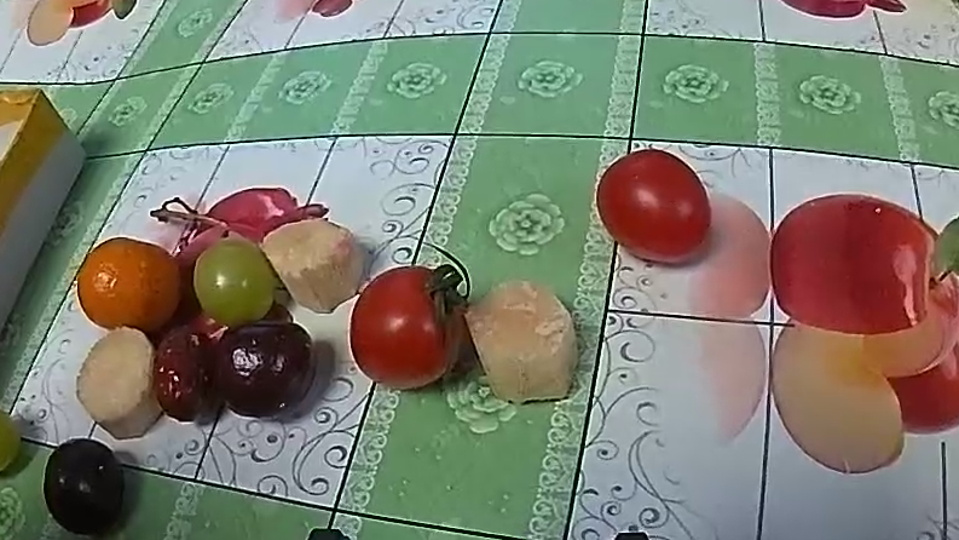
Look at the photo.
What's the actual width across the tomato near (651, 200)?
A: 0.058 meters
B: 0.033 meters
B
How far off is the tomato near (651, 200) from whoever took this picture?
A: 0.090 meters
B: 0.192 meters
B
